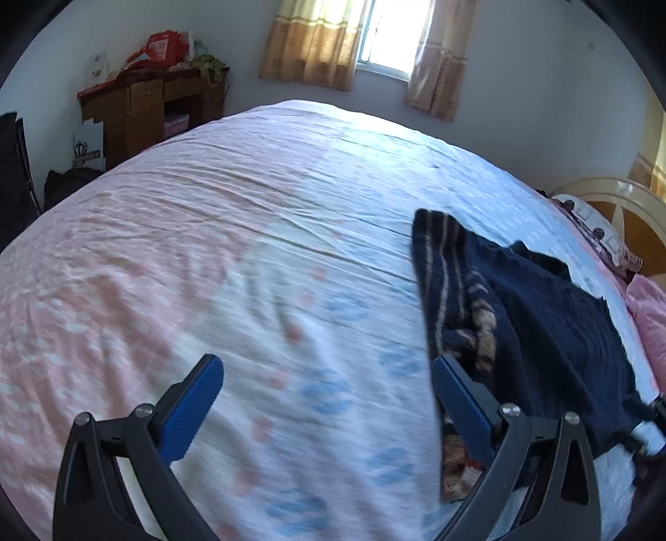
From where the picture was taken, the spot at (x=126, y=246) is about 16.5 centimetres away.
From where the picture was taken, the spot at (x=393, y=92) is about 147.7 centimetres away.
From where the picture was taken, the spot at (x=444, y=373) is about 9.5 centimetres away.
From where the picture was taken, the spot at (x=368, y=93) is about 152.3 centimetres away.
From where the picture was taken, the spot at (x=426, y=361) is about 16.2 centimetres away.
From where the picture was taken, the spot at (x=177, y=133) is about 136.2 centimetres away.
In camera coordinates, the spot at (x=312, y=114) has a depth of 70.0 centimetres.
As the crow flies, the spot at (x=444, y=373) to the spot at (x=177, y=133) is 201.0 centimetres.
